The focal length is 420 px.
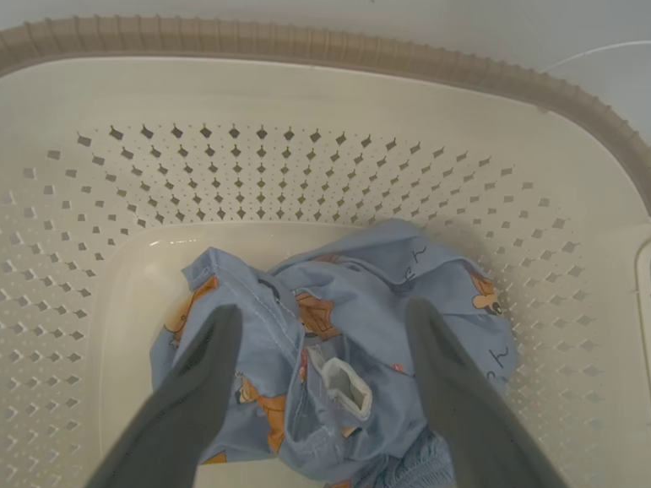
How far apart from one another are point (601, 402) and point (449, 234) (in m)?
0.12

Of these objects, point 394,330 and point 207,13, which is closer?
point 207,13

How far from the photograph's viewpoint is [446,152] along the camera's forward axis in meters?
0.21

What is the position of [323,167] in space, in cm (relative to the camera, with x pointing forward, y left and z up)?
(22.3, 0.1, 4.1)

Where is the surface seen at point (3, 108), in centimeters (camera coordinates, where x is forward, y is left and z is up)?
(14.4, 11.4, 4.8)

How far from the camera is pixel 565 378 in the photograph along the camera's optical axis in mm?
205

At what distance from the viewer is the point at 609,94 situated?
243 millimetres

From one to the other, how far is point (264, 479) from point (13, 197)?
0.20m

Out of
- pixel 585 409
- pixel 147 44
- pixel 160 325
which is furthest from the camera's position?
pixel 160 325

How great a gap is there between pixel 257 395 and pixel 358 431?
58mm

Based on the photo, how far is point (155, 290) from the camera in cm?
26.8

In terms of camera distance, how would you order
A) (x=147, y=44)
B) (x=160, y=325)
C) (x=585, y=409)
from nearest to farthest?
(x=147, y=44) < (x=585, y=409) < (x=160, y=325)

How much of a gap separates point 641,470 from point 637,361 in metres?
0.04

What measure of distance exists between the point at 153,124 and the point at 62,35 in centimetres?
4.9

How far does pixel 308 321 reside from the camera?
232mm

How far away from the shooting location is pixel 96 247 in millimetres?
244

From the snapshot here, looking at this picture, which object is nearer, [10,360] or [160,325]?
[10,360]

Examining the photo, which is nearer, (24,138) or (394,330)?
(24,138)

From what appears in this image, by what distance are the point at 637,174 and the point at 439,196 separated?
97 millimetres

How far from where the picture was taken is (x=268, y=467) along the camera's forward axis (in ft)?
0.83

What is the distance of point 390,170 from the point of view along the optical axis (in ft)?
0.74

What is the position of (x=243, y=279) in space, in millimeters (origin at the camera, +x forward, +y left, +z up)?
(217, 43, -18)

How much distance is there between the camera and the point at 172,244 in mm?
271
